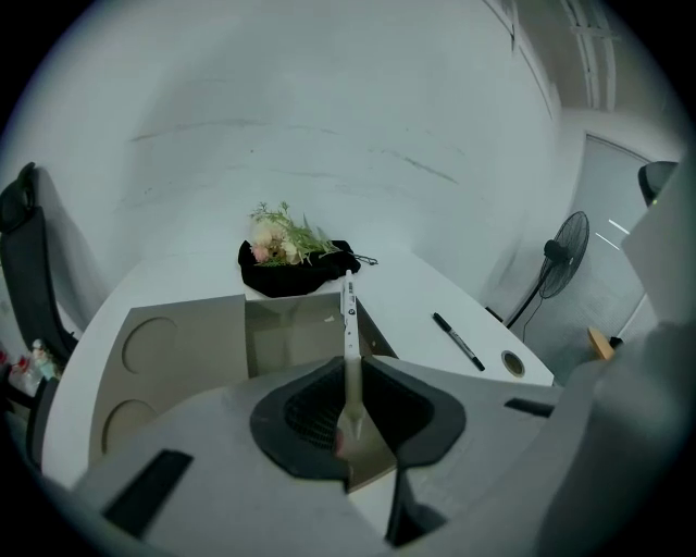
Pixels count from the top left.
What's the depth of the spot at pixel [444, 318] in this frame in meters? Digits only.
Answer: 0.317
When you look at this photo, can you tell me which of the two, the spot at pixel [303, 349] or the spot at pixel [461, 189], is positioned farther away from the camera that took it?
Answer: spot at pixel [461, 189]
Identify the one closer to the camera: the spot at pixel [343, 174] or the spot at pixel [332, 231].
Answer: spot at pixel [343, 174]
Is the spot at pixel [337, 161] nearer the camera than the spot at pixel [473, 160], or is it the reverse?
Answer: spot at pixel [337, 161]
what's the real distance the spot at pixel [343, 174] to the spot at pixel [337, 161]
Measure in meters. Digits only.
Answer: 0.036
Based on this photo, what's the distance between the spot at pixel [473, 160] and the spot at pixel [332, 231] in meters? Digits only.
Answer: 0.648
